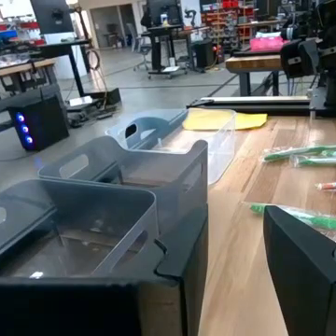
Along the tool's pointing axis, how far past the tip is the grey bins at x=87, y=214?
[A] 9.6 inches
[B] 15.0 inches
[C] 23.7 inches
A

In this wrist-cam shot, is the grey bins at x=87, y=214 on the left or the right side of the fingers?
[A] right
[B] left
B

